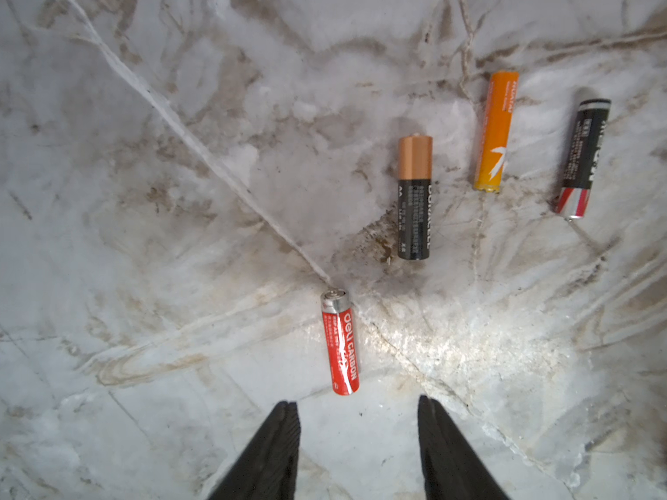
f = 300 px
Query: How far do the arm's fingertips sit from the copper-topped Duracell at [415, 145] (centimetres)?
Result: 9.6 cm
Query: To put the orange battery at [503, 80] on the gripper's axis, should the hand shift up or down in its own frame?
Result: up
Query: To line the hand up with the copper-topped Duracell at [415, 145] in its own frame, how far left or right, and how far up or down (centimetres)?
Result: 2.3 cm to the right, 6.9 cm up
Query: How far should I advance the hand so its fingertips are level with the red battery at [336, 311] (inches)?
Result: 2.0 in
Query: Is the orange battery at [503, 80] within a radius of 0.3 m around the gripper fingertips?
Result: yes
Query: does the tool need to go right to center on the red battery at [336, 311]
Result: no
